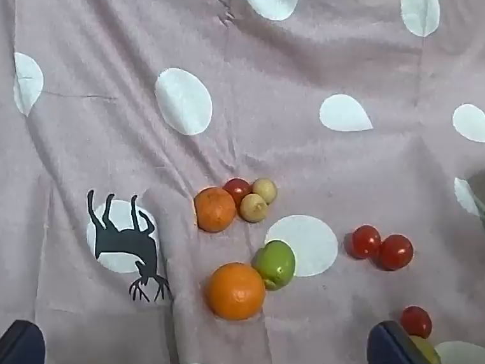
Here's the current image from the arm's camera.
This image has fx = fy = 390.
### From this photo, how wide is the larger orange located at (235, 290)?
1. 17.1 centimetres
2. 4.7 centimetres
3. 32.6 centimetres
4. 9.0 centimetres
2. 4.7 centimetres

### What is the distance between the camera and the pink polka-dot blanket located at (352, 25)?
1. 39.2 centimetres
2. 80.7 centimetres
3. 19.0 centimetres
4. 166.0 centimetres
1. 39.2 centimetres

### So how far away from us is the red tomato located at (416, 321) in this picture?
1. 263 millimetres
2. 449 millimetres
1. 263 millimetres

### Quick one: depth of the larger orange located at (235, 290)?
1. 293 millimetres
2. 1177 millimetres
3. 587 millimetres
1. 293 millimetres

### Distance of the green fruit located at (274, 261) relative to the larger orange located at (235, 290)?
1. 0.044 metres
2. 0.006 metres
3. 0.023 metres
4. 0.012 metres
1. 0.044 metres

